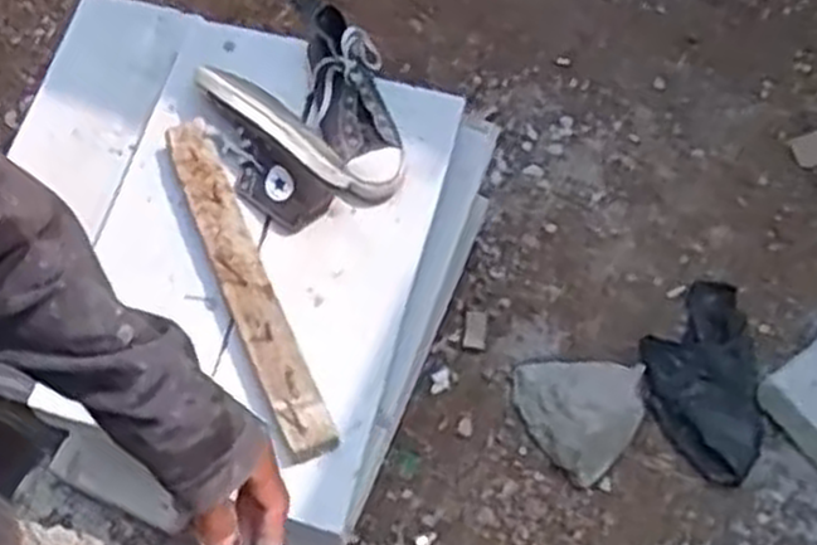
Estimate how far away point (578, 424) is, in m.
1.321
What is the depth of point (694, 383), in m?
1.336
